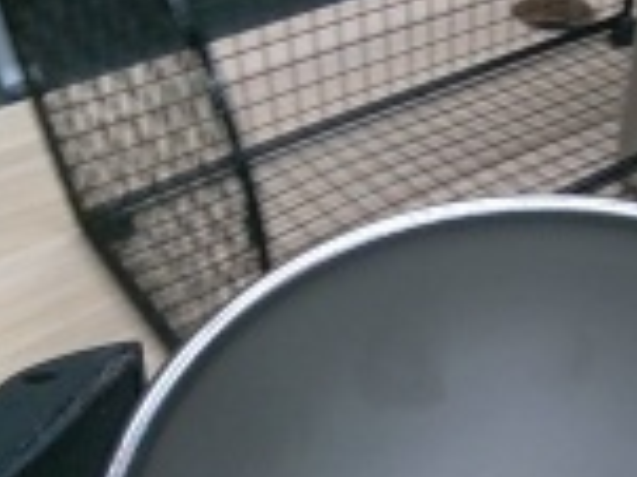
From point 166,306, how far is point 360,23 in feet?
0.835

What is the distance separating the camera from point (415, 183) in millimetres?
421

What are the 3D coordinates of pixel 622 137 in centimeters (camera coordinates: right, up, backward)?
(13.3, 4.5, -39.2)

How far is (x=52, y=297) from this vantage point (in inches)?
15.17

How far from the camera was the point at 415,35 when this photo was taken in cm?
53.5

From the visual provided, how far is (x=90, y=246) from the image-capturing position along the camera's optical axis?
1.341 feet

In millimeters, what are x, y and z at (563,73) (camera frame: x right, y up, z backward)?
(131, 88, -486)

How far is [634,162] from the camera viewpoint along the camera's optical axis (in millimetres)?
252

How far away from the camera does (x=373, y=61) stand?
1.682ft

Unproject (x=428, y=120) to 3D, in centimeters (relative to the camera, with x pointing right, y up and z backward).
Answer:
(5.6, 5.8, -46.3)

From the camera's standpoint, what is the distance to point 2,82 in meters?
1.796

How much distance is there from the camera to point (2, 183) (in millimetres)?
450

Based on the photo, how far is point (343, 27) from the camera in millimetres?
549
